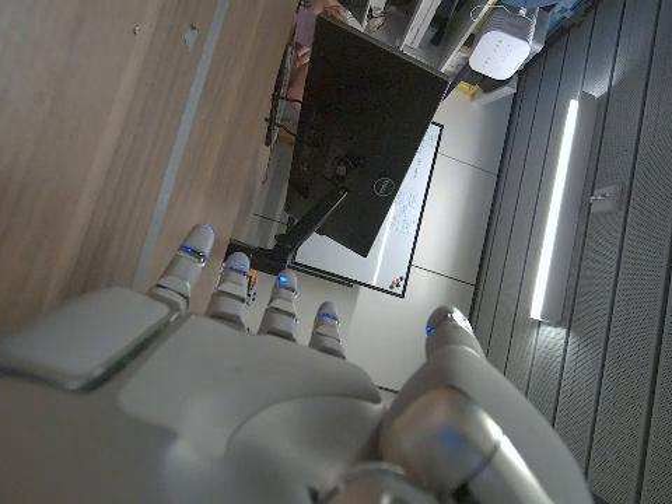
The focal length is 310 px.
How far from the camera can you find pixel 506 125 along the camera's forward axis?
8.663ft

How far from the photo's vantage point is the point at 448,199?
2555mm

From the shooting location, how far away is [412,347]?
93.45 inches

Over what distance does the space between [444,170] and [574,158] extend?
3.165 feet

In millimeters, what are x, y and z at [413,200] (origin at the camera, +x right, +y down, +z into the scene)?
(485, -290, 1906)

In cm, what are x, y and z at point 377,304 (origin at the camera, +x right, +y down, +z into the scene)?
(32.4, 37.5, 236.6)

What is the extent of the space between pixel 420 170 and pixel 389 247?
1.593ft

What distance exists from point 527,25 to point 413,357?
216.9cm

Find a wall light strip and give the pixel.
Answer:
(555, 210)

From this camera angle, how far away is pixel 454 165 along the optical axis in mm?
2584

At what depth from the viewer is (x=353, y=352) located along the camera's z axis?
2.326 meters

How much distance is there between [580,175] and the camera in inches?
68.20

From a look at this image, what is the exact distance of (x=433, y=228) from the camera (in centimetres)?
252.2

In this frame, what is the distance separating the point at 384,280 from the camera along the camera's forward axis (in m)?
1.879

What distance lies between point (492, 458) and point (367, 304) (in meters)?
2.331
